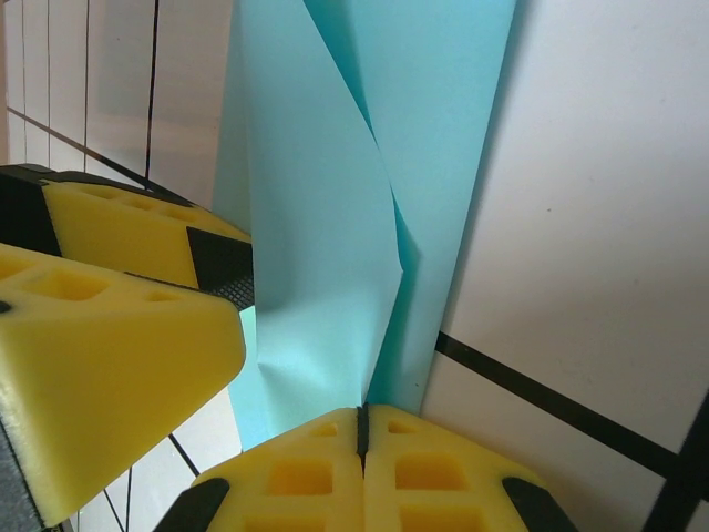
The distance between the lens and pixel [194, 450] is 17.0 centimetres.
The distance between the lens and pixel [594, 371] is 6.5 centimetres.
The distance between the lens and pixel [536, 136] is 6.9 centimetres.
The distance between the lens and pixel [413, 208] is 8.7 centimetres.
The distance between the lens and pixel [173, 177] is 16.8 centimetres.
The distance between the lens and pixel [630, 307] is 6.1 centimetres.
